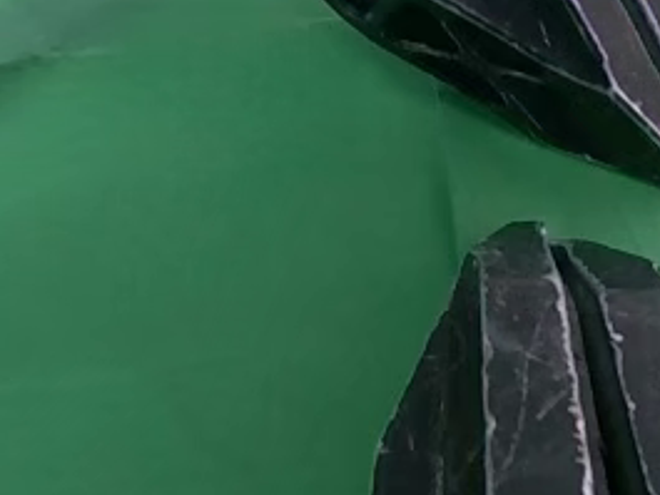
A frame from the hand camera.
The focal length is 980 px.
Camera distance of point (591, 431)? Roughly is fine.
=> around 6 centimeters
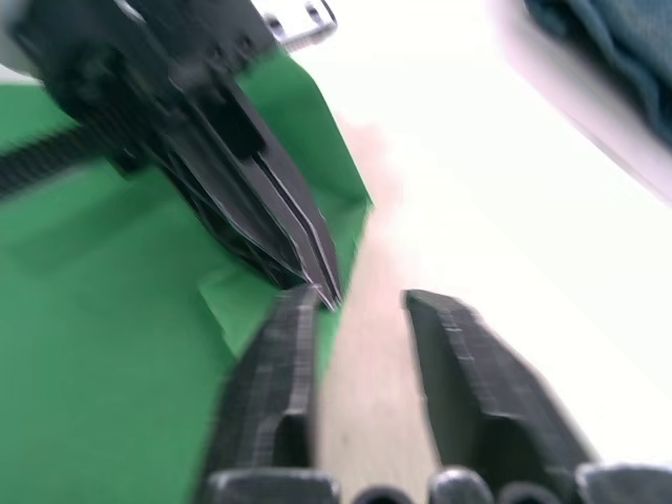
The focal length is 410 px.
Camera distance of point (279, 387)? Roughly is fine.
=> around 6 centimeters
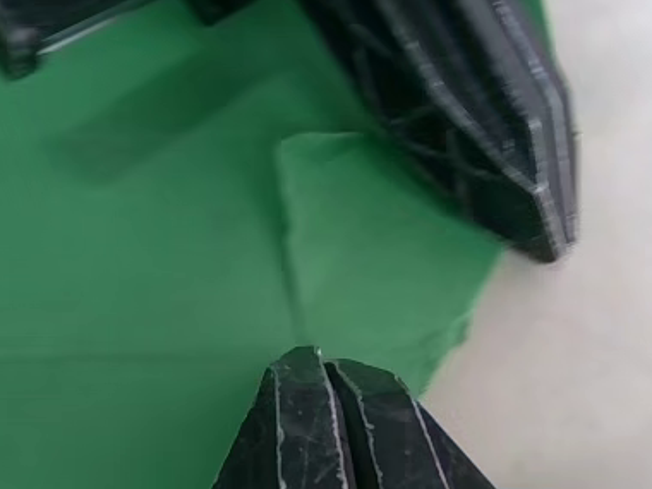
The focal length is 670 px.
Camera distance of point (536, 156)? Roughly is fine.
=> around 12 centimeters
